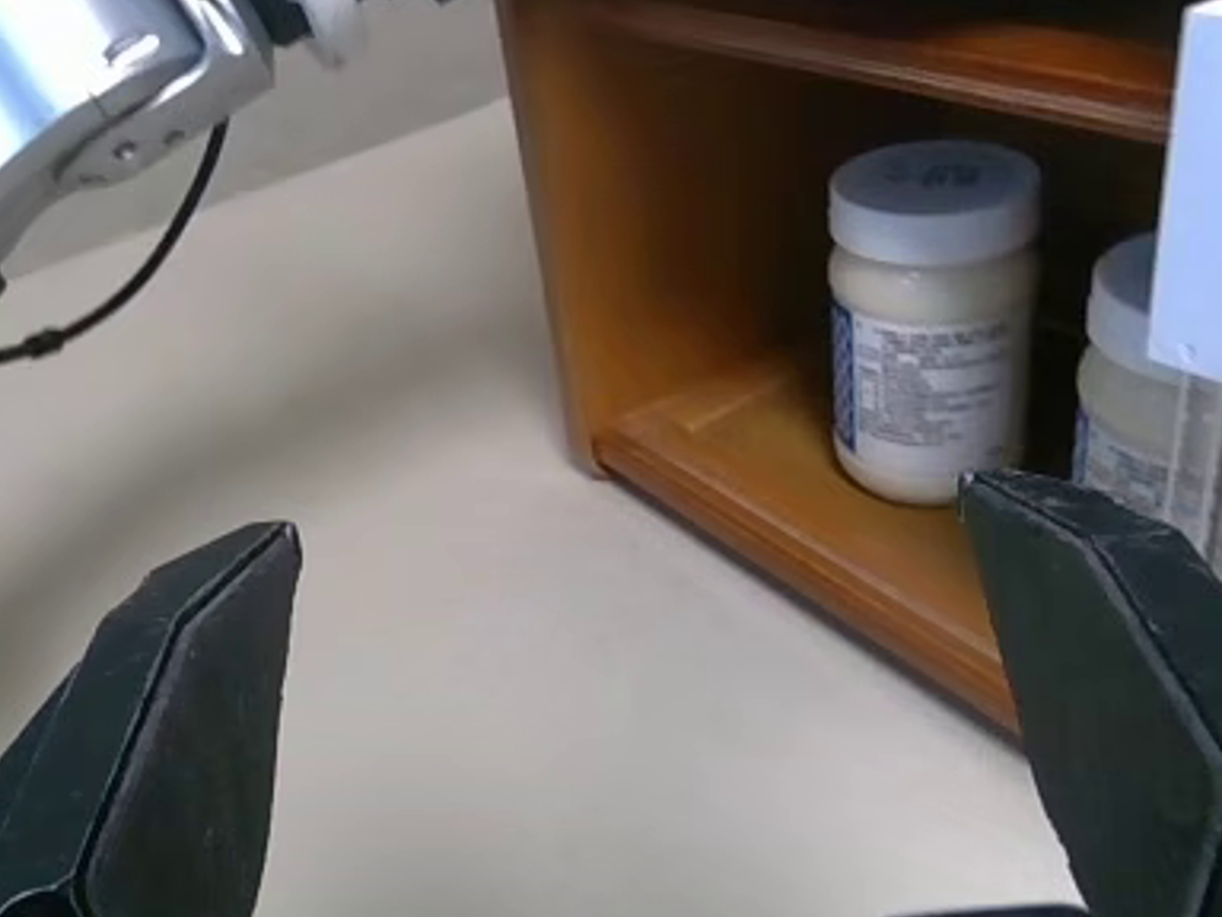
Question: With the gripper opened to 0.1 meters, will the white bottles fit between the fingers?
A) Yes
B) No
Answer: A

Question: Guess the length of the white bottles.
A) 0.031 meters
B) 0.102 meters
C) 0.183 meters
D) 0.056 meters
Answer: B

